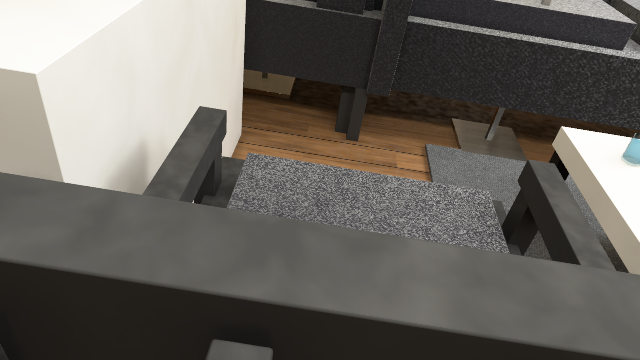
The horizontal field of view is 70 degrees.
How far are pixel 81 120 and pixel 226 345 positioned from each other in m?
0.632

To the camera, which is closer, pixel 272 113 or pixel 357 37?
pixel 357 37

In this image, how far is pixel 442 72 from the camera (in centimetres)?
204.7

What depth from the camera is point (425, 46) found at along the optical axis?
1983 mm

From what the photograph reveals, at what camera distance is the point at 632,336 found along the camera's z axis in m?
0.224

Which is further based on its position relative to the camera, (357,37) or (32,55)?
(357,37)

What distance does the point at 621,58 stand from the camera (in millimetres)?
1940

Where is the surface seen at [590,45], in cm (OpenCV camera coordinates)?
(119.2, -59.3, 199.7)

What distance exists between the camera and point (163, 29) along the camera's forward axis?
0.996m

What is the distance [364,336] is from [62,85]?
0.623m

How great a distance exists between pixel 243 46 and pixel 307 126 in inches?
22.22

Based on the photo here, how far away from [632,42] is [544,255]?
119.1 cm

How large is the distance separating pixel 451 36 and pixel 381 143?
596 millimetres

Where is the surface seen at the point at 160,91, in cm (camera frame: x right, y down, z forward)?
(-36.5, -20.3, 103.7)

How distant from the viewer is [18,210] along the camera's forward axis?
0.772 feet

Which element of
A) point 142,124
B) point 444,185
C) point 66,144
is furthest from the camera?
point 444,185

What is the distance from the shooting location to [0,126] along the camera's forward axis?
0.648 m

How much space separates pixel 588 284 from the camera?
0.815 feet

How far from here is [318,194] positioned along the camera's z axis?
0.950m

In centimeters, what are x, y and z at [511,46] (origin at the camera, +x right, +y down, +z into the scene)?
(82.4, -57.5, 195.1)

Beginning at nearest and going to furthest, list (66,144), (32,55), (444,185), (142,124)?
(32,55)
(66,144)
(142,124)
(444,185)

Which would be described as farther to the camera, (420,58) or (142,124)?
(420,58)

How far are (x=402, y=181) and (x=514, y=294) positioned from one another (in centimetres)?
79.9
